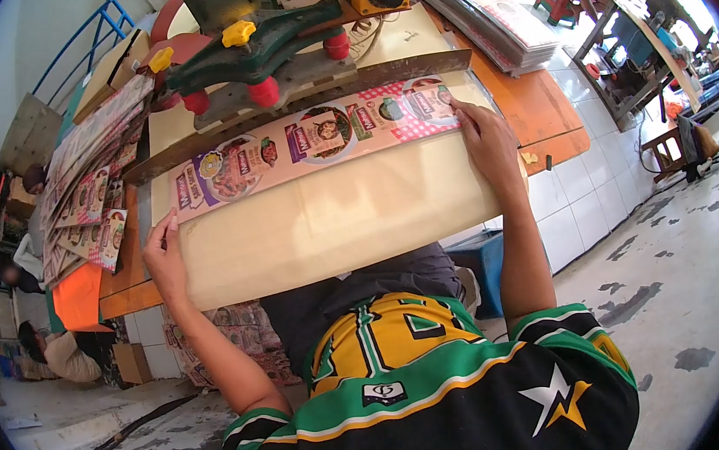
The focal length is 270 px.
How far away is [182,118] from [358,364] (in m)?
0.573

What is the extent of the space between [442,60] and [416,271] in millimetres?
402

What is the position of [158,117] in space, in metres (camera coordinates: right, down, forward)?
(-0.448, -0.237, 0.432)

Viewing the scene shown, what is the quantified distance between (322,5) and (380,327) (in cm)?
44.1

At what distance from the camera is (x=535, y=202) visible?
121.2 centimetres

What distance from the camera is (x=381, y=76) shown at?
0.407 metres

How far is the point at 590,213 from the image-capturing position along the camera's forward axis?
3.862 feet

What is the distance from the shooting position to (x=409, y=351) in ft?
1.068

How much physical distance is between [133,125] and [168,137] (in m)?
0.092

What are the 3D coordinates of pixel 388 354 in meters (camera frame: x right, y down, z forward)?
(0.039, 0.174, 0.330)

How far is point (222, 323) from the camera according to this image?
932 mm

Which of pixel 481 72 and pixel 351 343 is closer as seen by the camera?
pixel 351 343

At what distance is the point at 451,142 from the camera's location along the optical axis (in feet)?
1.314

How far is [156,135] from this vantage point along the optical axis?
439 millimetres

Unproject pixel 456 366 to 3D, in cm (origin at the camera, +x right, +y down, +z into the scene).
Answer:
(10.3, 14.9, 23.8)

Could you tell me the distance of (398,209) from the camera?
1.257 ft

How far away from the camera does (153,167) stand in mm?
396

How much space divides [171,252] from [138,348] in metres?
1.592

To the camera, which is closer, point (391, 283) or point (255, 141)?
point (255, 141)

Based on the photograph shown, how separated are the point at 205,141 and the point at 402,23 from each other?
0.458 meters
